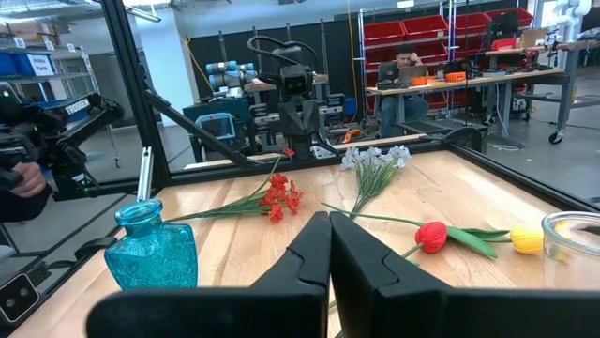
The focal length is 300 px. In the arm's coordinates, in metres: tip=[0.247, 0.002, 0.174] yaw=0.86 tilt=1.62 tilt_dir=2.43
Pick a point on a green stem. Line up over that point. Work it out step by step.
Green stem: pixel (384, 217)
Where the gripper would land: below the picture
Gap right in the picture ≈ 0.096 m
Gap up in the picture ≈ 0.336 m
Picture right, in the arm's axes = (cos(yaw), sin(yaw)) = (cos(0.86), sin(0.86)) = (0.652, 0.758)
Picture up, in the arm's axes = (-sin(yaw), cos(yaw)) = (-0.758, 0.652)
Move = gap right × picture right + gap up × picture up = 0.096 × (0.652, 0.758) + 0.336 × (-0.758, 0.652) = (-0.192, 0.292) m
New position = tip + move = (0.247, 0.002) + (-0.192, 0.292) = (0.055, 0.294) m
Distance to move = √((-0.192)² + 0.292²) = 0.349 m
Lined up before the move (within 0.02 m)? 0.349 ≥ 0.02, so no
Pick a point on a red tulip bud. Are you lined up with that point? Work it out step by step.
Red tulip bud: pixel (429, 235)
Where the gripper would land: below the picture
Gap right in the picture ≈ 0.128 m
Gap up in the picture ≈ 0.237 m
Picture right, in the arm's axes = (cos(yaw), sin(yaw)) = (cos(0.86), sin(0.86)) = (0.652, 0.758)
Picture up, in the arm's axes = (-sin(yaw), cos(yaw)) = (-0.758, 0.652)
Move = gap right × picture right + gap up × picture up = 0.128 × (0.652, 0.758) + 0.237 × (-0.758, 0.652) = (-0.096, 0.252) m
New position = tip + move = (0.247, 0.002) + (-0.096, 0.252) = (0.151, 0.254) m
Distance to move = √((-0.096)² + 0.252²) = 0.270 m
Lined up (within 0.02 m)? 0.270 ≥ 0.02, so no
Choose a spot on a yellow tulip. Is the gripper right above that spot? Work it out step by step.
Yellow tulip: pixel (526, 238)
Where the gripper would land: below the picture
Gap right in the picture ≈ 0.230 m
Gap up in the picture ≈ 0.213 m
Picture right, in the arm's axes = (cos(yaw), sin(yaw)) = (cos(0.86), sin(0.86)) = (0.652, 0.758)
Picture up, in the arm's axes = (-sin(yaw), cos(yaw)) = (-0.758, 0.652)
Move = gap right × picture right + gap up × picture up = 0.230 × (0.652, 0.758) + 0.213 × (-0.758, 0.652) = (-0.011, 0.313) m
New position = tip + move = (0.247, 0.002) + (-0.011, 0.313) = (0.236, 0.315) m
Distance to move = √((-0.011)² + 0.313²) = 0.313 m
Lined up (within 0.02 m)? 0.313 ≥ 0.02, so no
